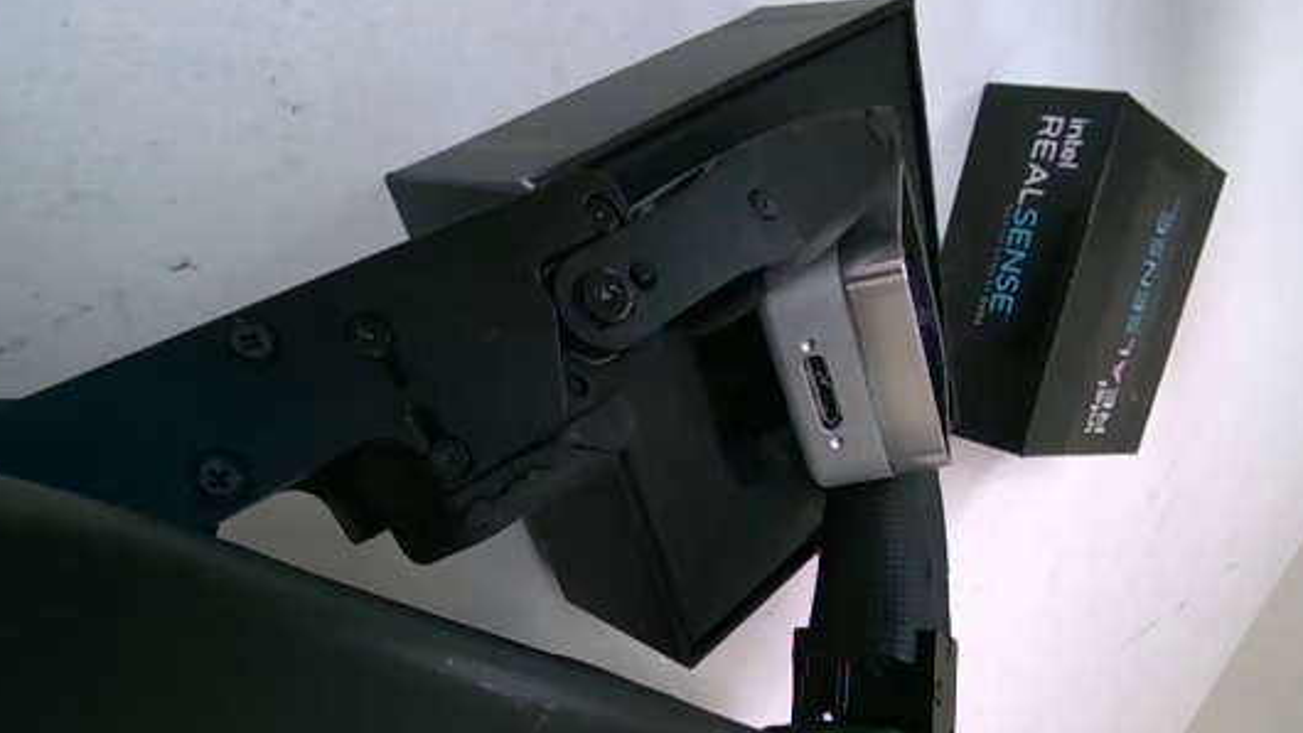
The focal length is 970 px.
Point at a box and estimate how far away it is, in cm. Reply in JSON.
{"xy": [1082, 205], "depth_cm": 23.8}
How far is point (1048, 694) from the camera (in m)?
0.47
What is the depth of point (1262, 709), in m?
1.10
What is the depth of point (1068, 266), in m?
0.24
